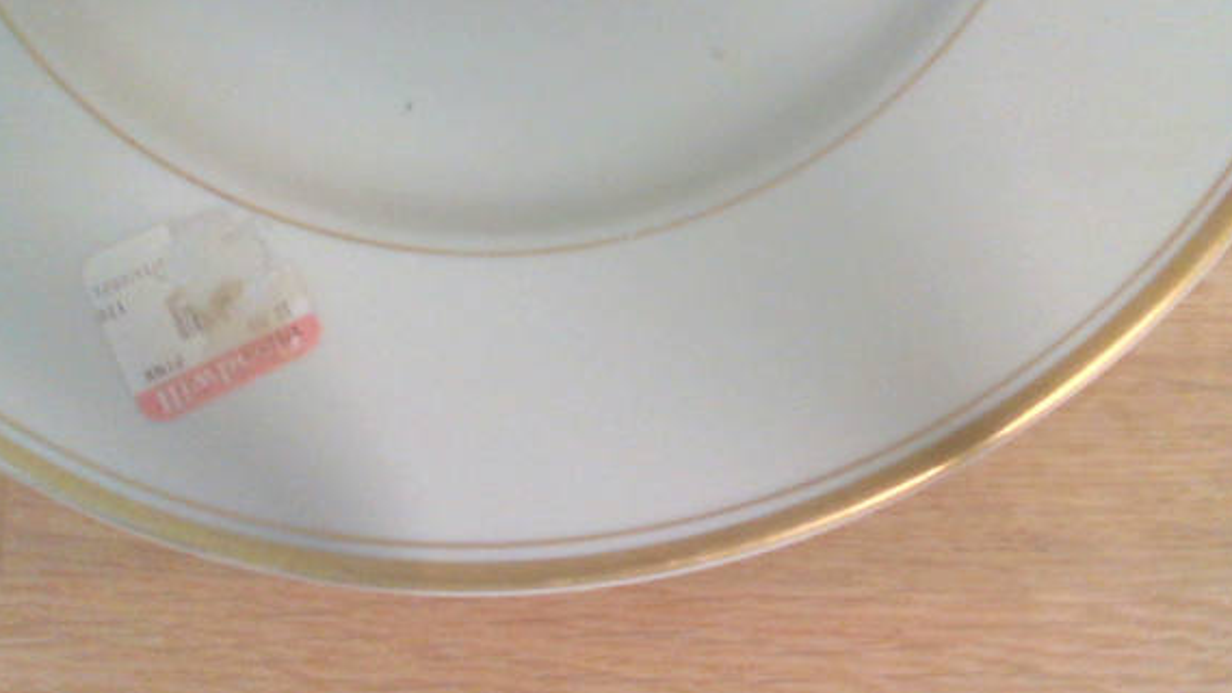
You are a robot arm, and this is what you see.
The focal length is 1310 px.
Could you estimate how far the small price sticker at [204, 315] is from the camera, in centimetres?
~18.0 centimetres
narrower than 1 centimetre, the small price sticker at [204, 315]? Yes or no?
no
